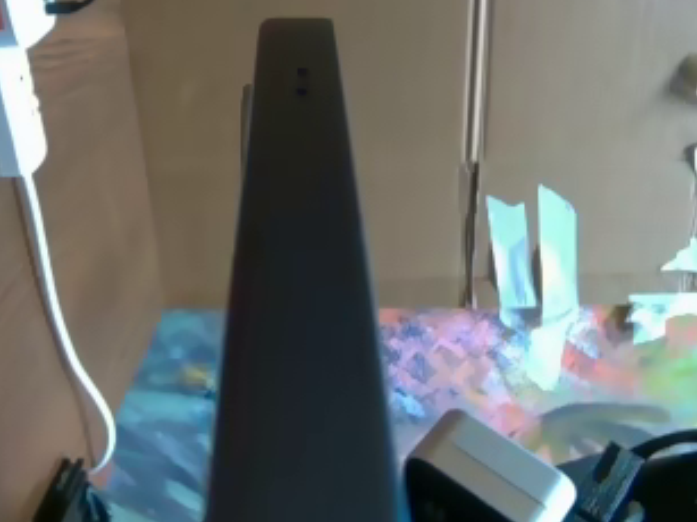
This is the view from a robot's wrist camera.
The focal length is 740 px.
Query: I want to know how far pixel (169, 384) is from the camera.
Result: ~1.134 m
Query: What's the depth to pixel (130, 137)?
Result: ~0.920 m
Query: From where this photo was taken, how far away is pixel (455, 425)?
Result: ~0.215 m
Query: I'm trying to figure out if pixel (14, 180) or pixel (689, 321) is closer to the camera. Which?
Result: Pixel (14, 180)
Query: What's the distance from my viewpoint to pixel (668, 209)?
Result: ~1.027 m
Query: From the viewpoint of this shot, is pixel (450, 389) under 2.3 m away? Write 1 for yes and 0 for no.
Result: 1
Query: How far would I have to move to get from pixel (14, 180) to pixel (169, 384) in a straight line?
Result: ~0.594 m
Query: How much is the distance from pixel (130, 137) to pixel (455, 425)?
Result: ~0.796 m
